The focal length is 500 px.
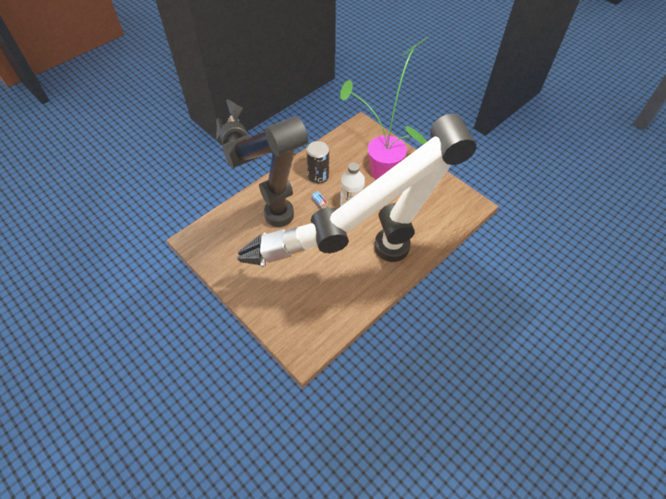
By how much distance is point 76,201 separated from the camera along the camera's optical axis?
8.425ft

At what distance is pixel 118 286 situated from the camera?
7.517 feet

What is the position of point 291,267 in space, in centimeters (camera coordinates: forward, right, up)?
(136.2, -11.3, -4.9)

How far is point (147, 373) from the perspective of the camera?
206.4cm

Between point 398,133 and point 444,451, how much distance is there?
1.736 metres

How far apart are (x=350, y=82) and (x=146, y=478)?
1575 millimetres

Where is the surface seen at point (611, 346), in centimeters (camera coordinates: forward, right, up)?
(214.6, 120.2, -41.9)

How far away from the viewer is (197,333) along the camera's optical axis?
85.24 inches

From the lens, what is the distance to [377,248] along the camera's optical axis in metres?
1.361

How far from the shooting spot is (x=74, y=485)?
1.825 metres

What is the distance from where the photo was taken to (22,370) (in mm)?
2065

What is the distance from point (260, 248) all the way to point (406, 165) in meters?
0.417

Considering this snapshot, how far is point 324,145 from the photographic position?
1.453 meters

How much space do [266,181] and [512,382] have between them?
4.514ft

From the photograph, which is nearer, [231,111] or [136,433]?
[231,111]

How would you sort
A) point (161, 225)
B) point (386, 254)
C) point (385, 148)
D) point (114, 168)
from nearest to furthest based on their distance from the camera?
point (386, 254), point (385, 148), point (161, 225), point (114, 168)

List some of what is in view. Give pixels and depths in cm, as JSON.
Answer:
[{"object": "bottle", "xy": [351, 183], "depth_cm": 136.4}, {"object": "can", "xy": [317, 162], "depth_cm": 144.8}]

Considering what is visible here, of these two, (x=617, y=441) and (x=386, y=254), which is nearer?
(x=386, y=254)
